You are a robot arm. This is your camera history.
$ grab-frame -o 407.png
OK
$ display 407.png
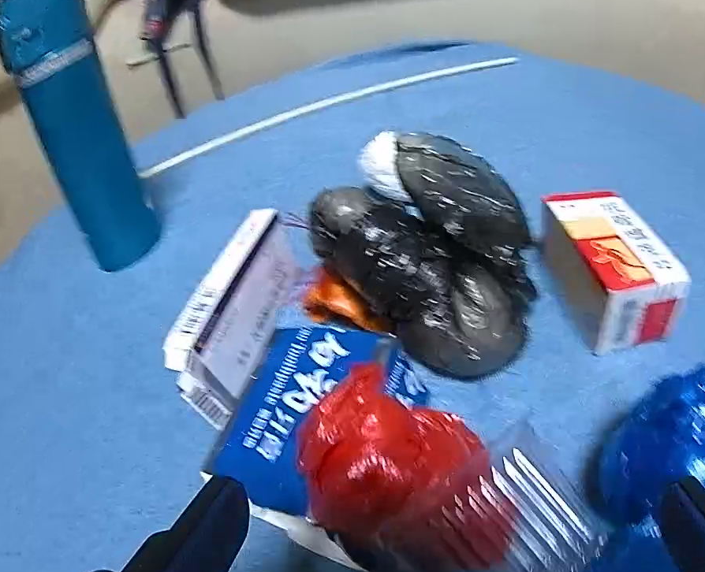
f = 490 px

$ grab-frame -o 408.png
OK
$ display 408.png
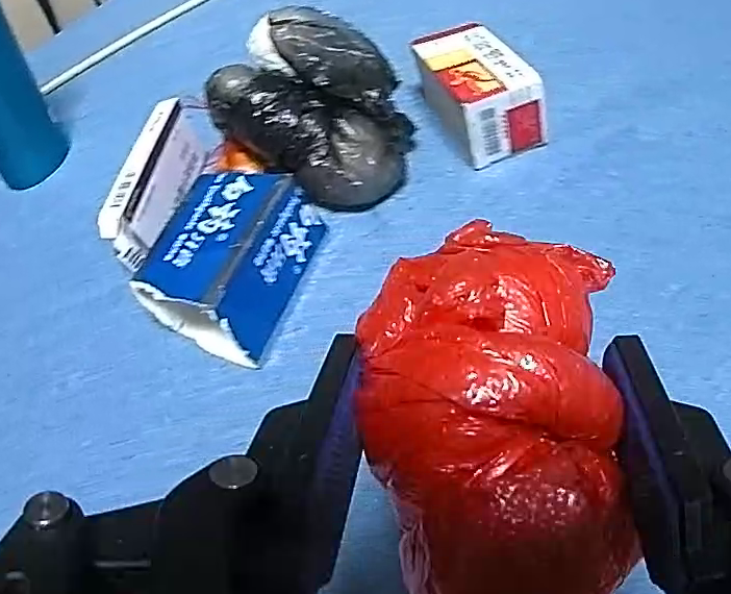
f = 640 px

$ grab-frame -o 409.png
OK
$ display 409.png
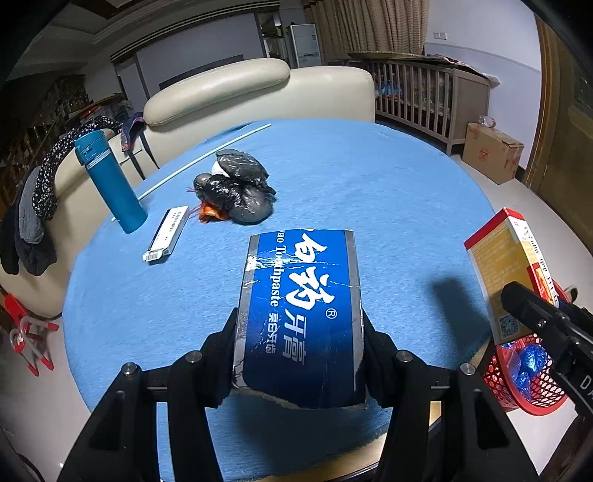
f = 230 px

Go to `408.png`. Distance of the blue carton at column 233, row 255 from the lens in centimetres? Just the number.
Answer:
29.4
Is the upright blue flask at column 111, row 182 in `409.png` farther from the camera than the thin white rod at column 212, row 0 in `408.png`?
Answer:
No.
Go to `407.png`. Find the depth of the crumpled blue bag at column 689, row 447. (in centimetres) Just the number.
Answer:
11.2
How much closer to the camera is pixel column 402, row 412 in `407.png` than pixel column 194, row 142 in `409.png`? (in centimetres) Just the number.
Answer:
53.8
